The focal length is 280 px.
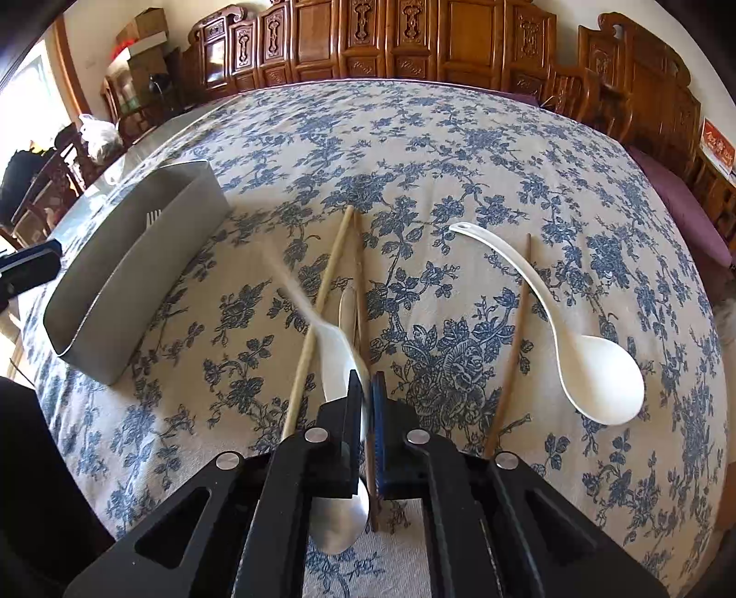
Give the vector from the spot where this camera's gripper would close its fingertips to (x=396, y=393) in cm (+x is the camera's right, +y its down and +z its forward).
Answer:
(1.4, 0.5, 0.8)

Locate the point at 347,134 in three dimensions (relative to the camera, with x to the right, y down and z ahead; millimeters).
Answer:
(-23, -218, 303)

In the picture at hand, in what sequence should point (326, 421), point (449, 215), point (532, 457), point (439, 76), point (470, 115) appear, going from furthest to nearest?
point (439, 76), point (470, 115), point (449, 215), point (532, 457), point (326, 421)

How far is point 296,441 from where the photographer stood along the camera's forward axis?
0.237ft

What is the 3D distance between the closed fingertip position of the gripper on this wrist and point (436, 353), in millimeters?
43

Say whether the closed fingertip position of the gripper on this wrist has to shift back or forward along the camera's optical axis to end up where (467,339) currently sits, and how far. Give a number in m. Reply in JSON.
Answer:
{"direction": "forward", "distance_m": 0.020}

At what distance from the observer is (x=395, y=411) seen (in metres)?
0.092

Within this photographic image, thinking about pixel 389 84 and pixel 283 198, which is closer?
pixel 283 198

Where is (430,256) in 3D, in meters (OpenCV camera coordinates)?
(0.043, -0.036, 0.183)

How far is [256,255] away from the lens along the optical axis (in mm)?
198

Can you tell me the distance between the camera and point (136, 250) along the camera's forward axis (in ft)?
0.483

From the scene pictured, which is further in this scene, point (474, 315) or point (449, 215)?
point (449, 215)

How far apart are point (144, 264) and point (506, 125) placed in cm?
46.7

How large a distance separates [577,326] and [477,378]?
82 millimetres

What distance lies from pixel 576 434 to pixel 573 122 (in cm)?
60.7

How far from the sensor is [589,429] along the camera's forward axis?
111 millimetres

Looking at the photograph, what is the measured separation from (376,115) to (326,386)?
0.377m

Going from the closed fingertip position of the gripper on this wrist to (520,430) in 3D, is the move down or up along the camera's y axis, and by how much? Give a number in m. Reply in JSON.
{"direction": "down", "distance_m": 0.025}

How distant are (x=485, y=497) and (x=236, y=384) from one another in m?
0.137

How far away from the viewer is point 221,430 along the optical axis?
131mm

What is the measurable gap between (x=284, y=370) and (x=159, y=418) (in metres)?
0.095

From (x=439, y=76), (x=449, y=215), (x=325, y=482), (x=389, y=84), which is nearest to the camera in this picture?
(x=325, y=482)

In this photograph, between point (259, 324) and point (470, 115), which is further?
point (470, 115)

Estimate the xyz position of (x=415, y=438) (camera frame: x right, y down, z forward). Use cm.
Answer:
(1.4, 3.7, 7.5)

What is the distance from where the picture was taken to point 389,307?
165 mm

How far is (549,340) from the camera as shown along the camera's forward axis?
0.470 ft

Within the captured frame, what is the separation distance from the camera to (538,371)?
135mm
